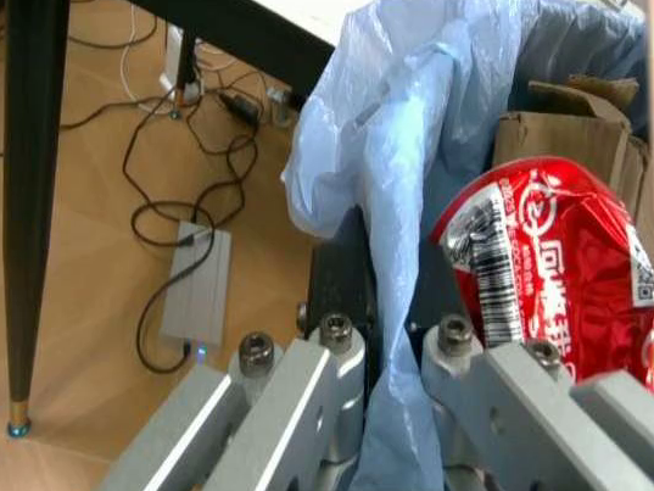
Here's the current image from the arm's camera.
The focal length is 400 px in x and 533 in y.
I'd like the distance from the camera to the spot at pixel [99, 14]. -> 49.3in
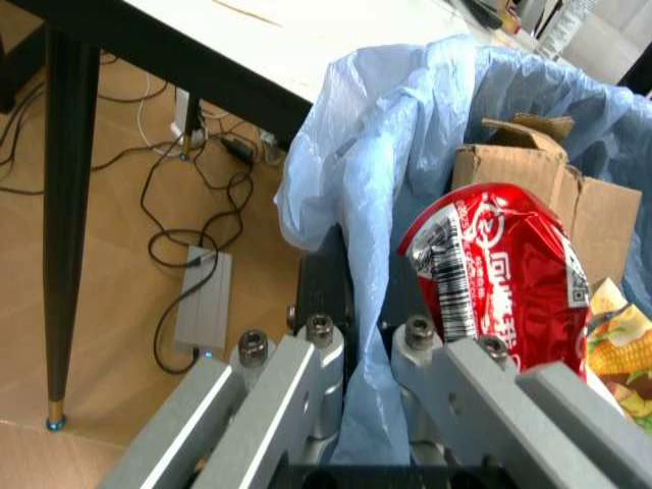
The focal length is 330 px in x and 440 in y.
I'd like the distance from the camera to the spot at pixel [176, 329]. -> 33.4in
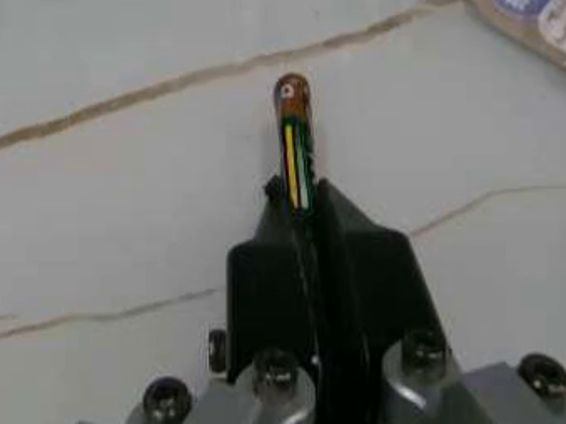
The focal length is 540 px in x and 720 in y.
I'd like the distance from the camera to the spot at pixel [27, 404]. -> 5.7in
